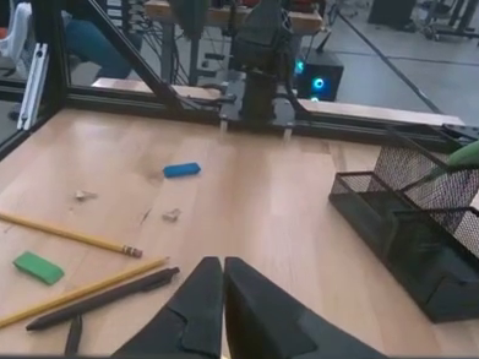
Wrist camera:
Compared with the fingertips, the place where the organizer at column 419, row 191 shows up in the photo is higher.
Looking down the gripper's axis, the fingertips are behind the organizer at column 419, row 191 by 32cm.
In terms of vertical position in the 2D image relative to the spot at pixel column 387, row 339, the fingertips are further up.
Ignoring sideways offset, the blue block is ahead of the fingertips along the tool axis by 43cm.
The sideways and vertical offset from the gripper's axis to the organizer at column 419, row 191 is 25cm right and 7cm down.
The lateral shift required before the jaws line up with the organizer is 25cm right.
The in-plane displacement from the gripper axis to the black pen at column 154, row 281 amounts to 4cm left and 13cm down.
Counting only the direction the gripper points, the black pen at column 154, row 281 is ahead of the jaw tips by 23cm.
